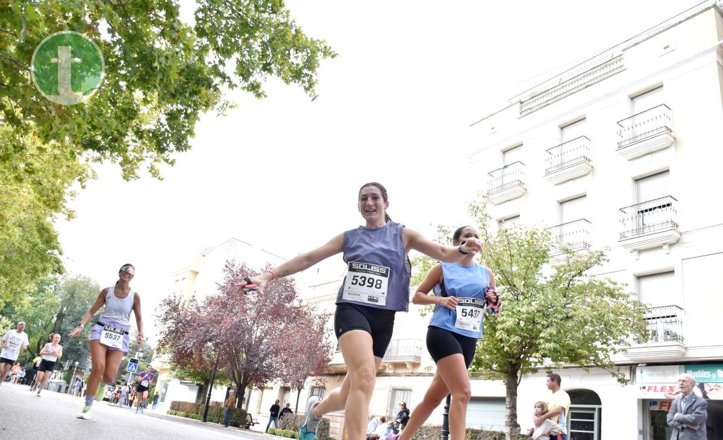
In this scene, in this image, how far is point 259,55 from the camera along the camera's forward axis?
1120 centimetres

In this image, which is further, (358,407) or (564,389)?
(564,389)

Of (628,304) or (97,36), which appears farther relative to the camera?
(628,304)

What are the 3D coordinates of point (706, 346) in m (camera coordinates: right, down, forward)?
(10.92, 4.00, 17.94)

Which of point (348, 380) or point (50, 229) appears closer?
point (348, 380)

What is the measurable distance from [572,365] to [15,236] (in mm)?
22036

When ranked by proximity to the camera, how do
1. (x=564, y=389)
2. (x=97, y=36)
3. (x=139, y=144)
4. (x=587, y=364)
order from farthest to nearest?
(x=564, y=389), (x=587, y=364), (x=139, y=144), (x=97, y=36)

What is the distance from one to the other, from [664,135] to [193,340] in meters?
23.0

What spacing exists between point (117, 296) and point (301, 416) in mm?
22892

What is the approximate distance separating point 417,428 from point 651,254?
18.8 meters

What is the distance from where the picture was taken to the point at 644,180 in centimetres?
2228

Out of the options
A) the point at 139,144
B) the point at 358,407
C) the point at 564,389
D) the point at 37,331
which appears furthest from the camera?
the point at 37,331

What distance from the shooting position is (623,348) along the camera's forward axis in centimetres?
1795

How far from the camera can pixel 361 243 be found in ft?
14.1

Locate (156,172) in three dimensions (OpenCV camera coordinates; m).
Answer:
(-5.50, -1.28, 15.20)

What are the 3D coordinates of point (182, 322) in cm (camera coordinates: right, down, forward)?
(-962, 553, 3052)

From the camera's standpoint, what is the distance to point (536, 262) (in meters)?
18.4

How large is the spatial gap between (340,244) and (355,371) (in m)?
1.06

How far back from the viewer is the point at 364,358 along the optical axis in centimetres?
368

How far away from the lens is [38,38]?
6.30 meters

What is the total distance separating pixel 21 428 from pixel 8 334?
8.05 meters

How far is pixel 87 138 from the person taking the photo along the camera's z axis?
10305mm

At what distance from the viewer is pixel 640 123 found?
75.0 feet
